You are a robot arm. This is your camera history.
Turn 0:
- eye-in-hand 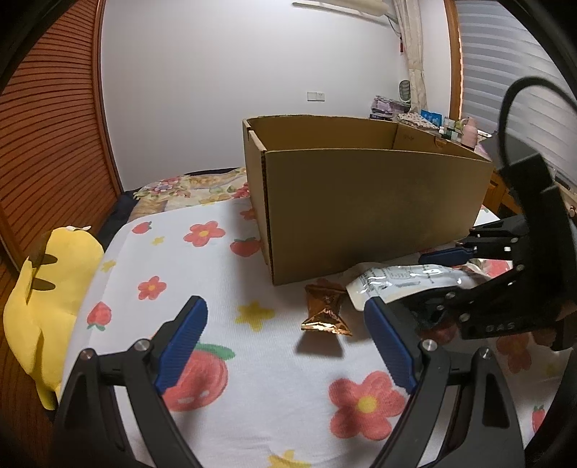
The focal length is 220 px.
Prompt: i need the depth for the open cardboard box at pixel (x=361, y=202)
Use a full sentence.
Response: The z-distance from the camera to the open cardboard box at pixel (x=361, y=202) is 163 mm.

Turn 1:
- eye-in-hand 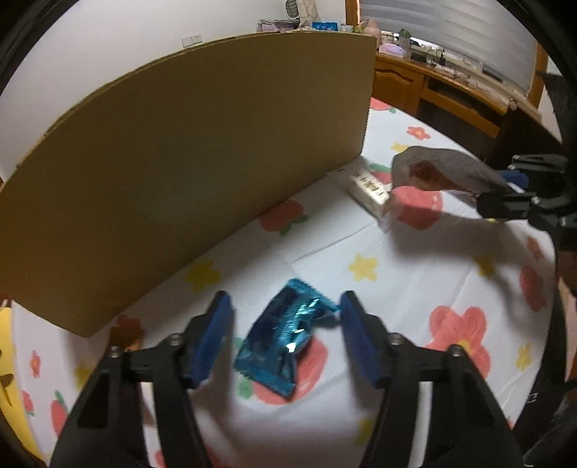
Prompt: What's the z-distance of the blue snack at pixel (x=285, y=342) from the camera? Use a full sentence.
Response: In this image, the depth of the blue snack at pixel (x=285, y=342) is roughly 100 mm.

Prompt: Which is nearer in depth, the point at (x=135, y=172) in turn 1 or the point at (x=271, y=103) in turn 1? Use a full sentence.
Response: Of the point at (x=135, y=172) in turn 1 and the point at (x=271, y=103) in turn 1, the shallower in depth is the point at (x=135, y=172) in turn 1.

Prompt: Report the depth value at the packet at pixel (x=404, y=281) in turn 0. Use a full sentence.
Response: The range from the camera to the packet at pixel (x=404, y=281) in turn 0 is 167 mm.

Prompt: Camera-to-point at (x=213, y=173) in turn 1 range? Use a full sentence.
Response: Looking through the camera, the point at (x=213, y=173) in turn 1 is about 110 mm away.

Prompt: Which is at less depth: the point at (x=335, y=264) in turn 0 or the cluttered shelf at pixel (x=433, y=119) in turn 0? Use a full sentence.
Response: Of the point at (x=335, y=264) in turn 0 and the cluttered shelf at pixel (x=433, y=119) in turn 0, the lower depth value goes to the point at (x=335, y=264) in turn 0.

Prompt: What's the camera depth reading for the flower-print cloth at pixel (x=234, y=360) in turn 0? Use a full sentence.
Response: In camera coordinates, the flower-print cloth at pixel (x=234, y=360) in turn 0 has a depth of 141 mm.

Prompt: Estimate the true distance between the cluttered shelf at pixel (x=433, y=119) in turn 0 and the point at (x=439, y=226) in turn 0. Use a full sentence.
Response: Measured point to point, the cluttered shelf at pixel (x=433, y=119) in turn 0 and the point at (x=439, y=226) in turn 0 are 1920 mm apart.

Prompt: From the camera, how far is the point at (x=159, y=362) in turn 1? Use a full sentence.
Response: The point at (x=159, y=362) in turn 1 lies at roughly 61 mm from the camera.

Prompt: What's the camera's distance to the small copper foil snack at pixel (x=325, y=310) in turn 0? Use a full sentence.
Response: Measured from the camera, the small copper foil snack at pixel (x=325, y=310) in turn 0 is 155 mm away.

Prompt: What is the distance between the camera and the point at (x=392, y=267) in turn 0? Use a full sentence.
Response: The range from the camera to the point at (x=392, y=267) in turn 0 is 182 mm.

